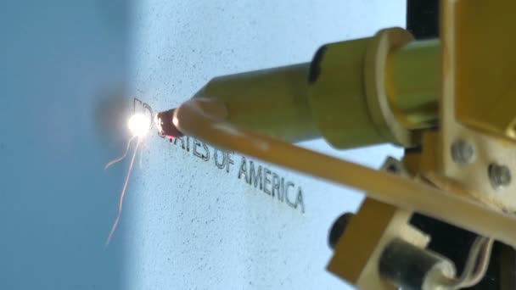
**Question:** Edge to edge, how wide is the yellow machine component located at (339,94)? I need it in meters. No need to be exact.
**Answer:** ~0.03 meters

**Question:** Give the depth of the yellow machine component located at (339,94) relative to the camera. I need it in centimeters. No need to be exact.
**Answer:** ~28 centimeters

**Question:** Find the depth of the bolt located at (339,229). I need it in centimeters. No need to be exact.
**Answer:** ~28 centimeters

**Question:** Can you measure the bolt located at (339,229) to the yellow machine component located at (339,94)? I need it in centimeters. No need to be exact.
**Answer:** ~4 centimeters

